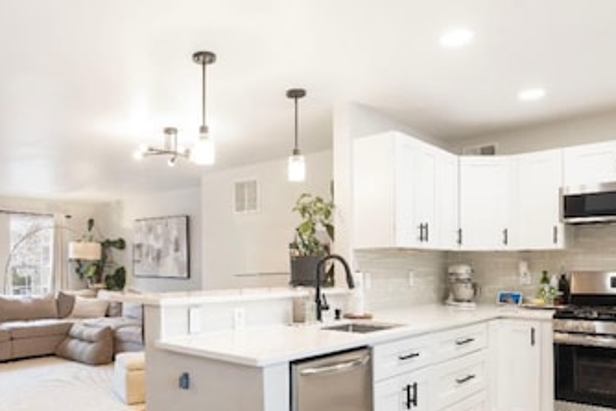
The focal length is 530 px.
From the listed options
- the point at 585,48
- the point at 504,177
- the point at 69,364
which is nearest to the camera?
the point at 585,48

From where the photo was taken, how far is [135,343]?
6059mm

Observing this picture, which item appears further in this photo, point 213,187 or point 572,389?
point 213,187

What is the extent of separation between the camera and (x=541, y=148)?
15.8 feet

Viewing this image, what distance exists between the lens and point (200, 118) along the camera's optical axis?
4.37 meters

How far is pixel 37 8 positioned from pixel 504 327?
11.9 ft

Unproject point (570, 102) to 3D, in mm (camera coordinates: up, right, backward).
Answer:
(707, 1837, -4248)

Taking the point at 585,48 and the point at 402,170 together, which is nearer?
the point at 585,48

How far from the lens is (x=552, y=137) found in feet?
15.7

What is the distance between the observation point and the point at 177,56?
10.00ft

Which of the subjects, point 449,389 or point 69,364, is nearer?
point 449,389

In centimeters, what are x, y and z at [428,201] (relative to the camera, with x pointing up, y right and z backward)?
(0, 86, -413)

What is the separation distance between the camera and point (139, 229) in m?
8.53

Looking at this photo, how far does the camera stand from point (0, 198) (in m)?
7.99

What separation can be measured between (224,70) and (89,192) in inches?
227

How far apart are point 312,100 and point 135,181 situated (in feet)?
13.4

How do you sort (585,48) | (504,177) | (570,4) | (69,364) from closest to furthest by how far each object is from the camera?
(570,4) → (585,48) → (504,177) → (69,364)

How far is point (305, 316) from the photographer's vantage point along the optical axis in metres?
3.15

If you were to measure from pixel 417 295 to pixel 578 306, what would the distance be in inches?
45.1

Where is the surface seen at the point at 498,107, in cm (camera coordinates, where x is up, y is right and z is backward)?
(70, 138, -432)

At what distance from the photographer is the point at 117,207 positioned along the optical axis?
9.09m

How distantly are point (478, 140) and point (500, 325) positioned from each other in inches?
71.0

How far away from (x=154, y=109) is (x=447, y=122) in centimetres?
239
